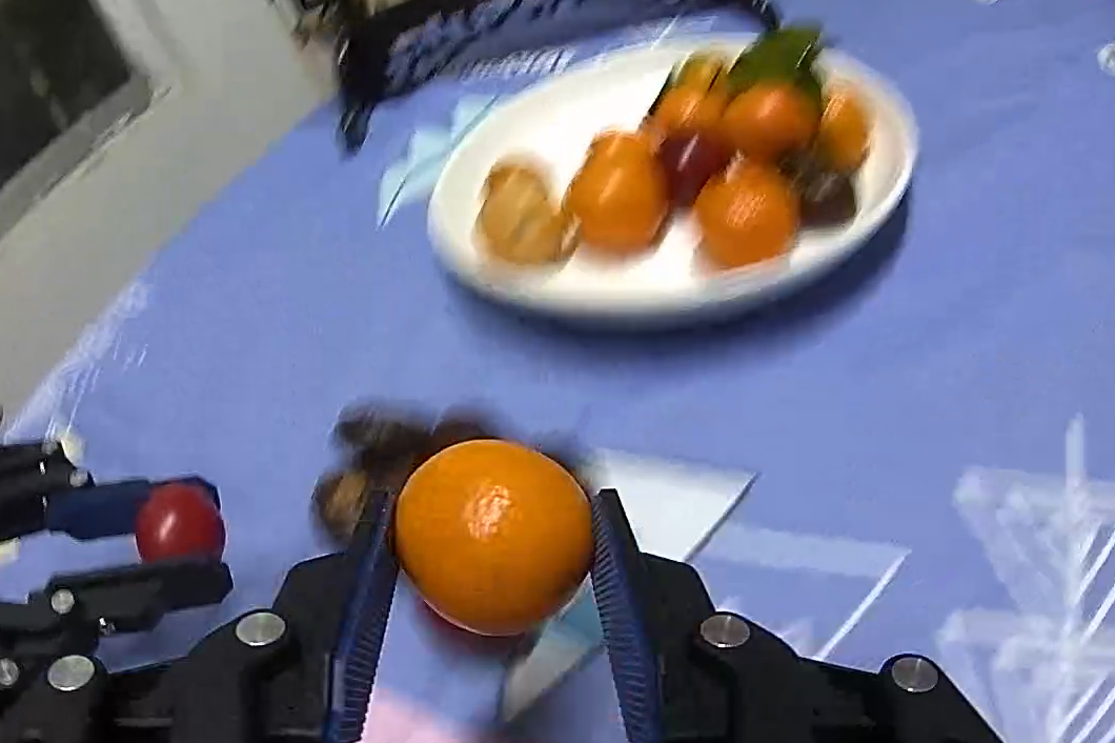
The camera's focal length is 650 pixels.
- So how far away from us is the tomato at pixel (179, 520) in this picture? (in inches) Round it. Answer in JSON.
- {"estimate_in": 6}
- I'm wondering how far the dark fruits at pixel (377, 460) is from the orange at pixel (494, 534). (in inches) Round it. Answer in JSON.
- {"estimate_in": 5}
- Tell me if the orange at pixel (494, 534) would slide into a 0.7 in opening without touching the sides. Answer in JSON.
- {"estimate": false}
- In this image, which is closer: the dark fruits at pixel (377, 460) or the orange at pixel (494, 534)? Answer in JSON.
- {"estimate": "orange"}
